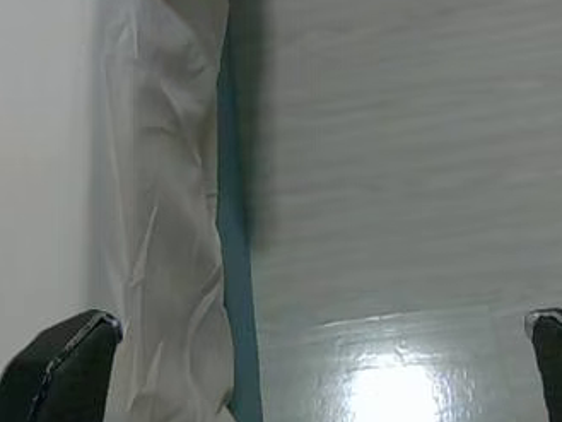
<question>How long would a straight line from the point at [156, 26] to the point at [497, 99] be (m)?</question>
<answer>Somewhere around 0.590 m.</answer>
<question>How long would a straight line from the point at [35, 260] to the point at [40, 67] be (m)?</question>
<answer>Somewhere around 0.140 m.</answer>
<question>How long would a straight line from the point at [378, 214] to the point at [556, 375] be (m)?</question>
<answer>Somewhere around 0.840 m.</answer>
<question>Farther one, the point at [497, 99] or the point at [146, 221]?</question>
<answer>I'd go with the point at [497, 99].</answer>
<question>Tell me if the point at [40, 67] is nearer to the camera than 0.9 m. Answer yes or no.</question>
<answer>yes</answer>
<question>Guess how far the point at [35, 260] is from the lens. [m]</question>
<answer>The point at [35, 260] sits about 0.436 m away.</answer>
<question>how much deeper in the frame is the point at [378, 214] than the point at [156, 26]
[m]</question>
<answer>0.369 m more distance.</answer>
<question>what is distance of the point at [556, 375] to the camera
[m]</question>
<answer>Looks like 0.104 m.</answer>
